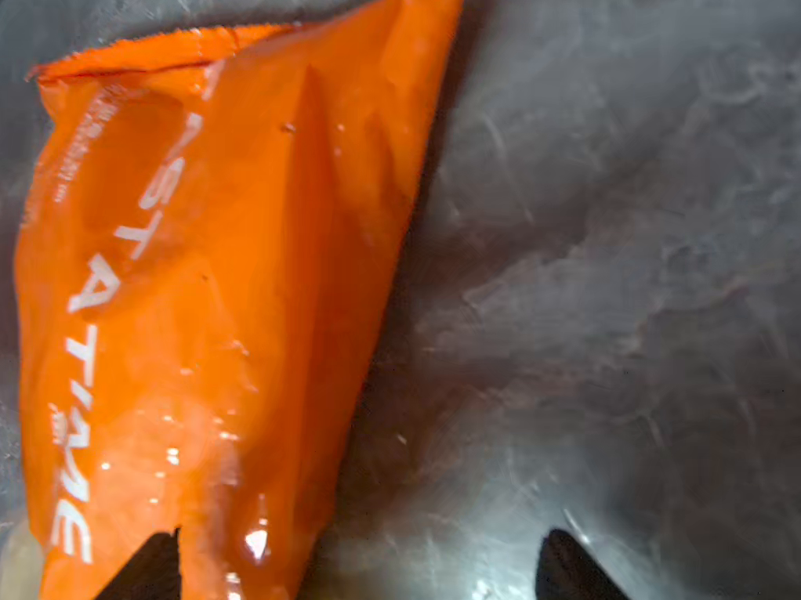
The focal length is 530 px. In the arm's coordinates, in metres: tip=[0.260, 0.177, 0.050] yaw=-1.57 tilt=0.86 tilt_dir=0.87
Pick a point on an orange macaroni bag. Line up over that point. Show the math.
Orange macaroni bag: pixel (230, 164)
Spot straight below the gripper: (459, 497)
Error right in the image ≈ -0.032 m
Error up in the image ≈ 0.072 m
Image right, in the arm's axes = (cos(yaw), sin(yaw)) = (cos(-1.57), sin(-1.57)) = (0.001, -1.000)
Image up, in the arm's axes = (-sin(yaw), cos(yaw)) = (1.000, 0.001)
Move = error right × image right + error up × image up = -0.032 × (0.001, -1.000) + 0.072 × (1.000, 0.001) = (0.072, 0.032) m
New position = tip + move = (0.260, 0.177) + (0.072, 0.032) = (0.332, 0.209) m
Length of the move = √(0.072² + 0.032²) = 0.079 m
Lined up to begin with (within 0.02 m)? 0.079 ≥ 0.02, so no
